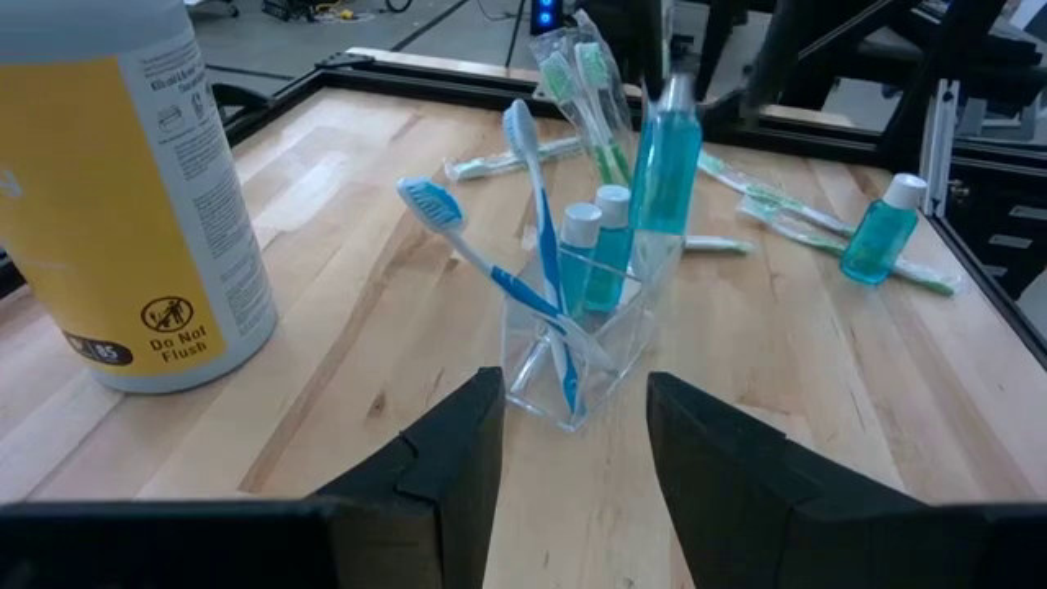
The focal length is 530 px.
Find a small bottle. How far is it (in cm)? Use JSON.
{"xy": [892, 218], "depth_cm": 41.2}
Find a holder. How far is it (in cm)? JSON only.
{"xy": [529, 382], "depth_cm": 33.6}
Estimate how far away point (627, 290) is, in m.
0.371
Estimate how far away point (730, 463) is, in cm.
7.1
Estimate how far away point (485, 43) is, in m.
3.720
